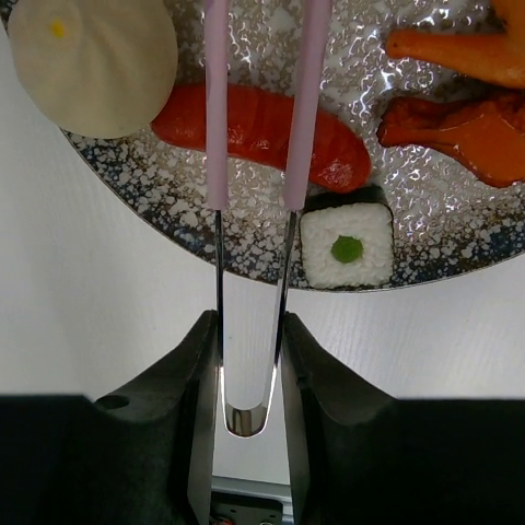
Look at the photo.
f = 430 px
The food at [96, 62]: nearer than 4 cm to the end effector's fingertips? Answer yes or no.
no

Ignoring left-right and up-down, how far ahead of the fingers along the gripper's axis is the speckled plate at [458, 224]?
65 mm

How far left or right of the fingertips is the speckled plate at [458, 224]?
right: 97 mm

